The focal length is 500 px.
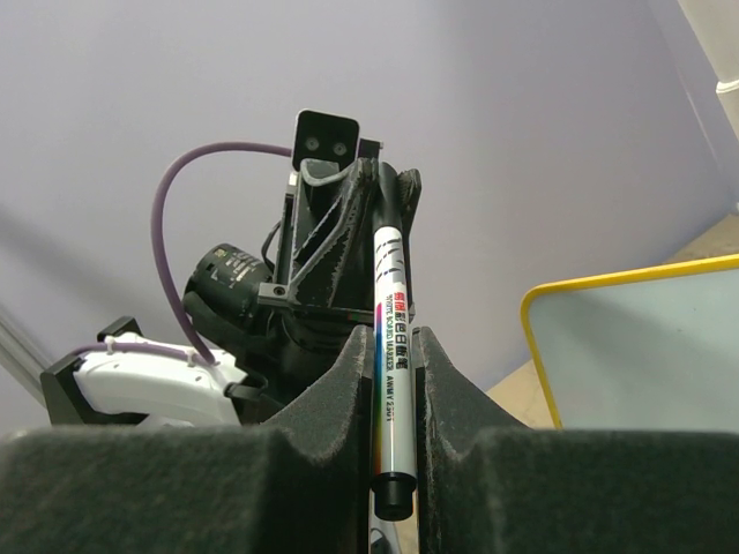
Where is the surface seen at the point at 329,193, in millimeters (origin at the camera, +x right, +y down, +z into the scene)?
(-19, -41, 251)

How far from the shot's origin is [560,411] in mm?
340

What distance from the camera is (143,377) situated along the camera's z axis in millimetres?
429

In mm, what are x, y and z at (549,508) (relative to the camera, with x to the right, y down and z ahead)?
(12, 15, 32)

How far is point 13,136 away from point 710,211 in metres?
1.057

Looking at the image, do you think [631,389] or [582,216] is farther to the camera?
[582,216]

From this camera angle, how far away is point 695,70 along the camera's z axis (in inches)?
28.62

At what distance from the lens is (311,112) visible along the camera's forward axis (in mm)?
327

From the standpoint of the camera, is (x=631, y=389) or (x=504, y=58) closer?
(x=631, y=389)

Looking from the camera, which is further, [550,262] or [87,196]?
[550,262]

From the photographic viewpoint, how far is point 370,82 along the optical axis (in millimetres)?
716

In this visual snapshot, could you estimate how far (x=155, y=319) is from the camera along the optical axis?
2.510 ft

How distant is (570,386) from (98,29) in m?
0.722

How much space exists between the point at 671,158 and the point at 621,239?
151 mm

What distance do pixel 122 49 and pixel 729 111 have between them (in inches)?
27.66

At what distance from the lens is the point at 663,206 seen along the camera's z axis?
793mm

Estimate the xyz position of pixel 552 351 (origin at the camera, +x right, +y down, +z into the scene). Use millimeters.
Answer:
(124, 50, 331)

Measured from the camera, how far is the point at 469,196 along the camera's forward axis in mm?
759

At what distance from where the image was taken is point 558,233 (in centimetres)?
78.3

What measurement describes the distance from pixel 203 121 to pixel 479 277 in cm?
46.3

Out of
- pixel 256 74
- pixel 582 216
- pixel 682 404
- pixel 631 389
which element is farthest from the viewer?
pixel 582 216

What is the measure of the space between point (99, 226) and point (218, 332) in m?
0.477

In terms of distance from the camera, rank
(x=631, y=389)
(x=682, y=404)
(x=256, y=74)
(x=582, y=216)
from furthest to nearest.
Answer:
1. (x=582, y=216)
2. (x=256, y=74)
3. (x=631, y=389)
4. (x=682, y=404)
